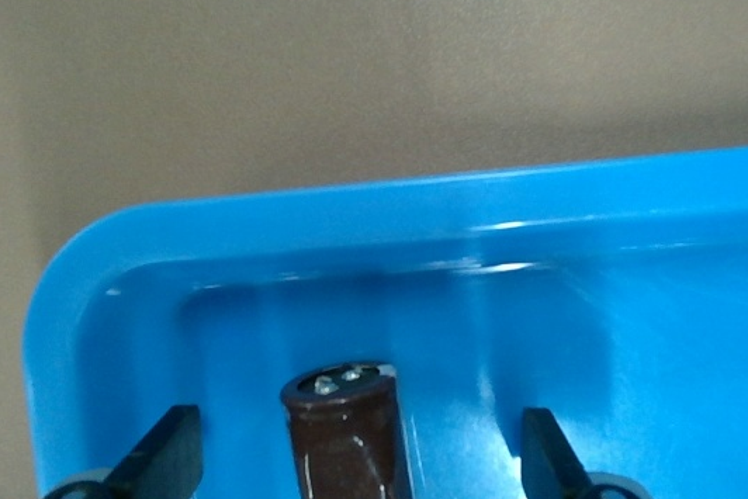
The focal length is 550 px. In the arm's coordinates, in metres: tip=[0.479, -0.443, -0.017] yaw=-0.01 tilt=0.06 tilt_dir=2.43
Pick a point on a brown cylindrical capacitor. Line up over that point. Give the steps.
Brown cylindrical capacitor: at (352, 495)
Where the gripper would land: (361, 438)
Error right in the image ~ 0.002 m
Error up in the image ~ 0.002 m
Image right, in the arm's axes = (cos(yaw), sin(yaw)) = (cos(-0.01), sin(-0.01)) = (1.000, -0.010)
Image up, in the arm's axes = (-sin(yaw), cos(yaw)) = (0.010, 1.000)
Move = error right * image right + error up * image up = 0.002 * (1.000, -0.010) + 0.002 * (0.010, 1.000) = (0.002, 0.002) m
New position = tip + move = (0.479, -0.443) + (0.002, 0.002) = (0.481, -0.441) m
Length of the move = sqrt(0.002**2 + 0.002**2) = 0.003 m
Already lined up (within 0.02 m)? 0.003 < 0.02, so yes
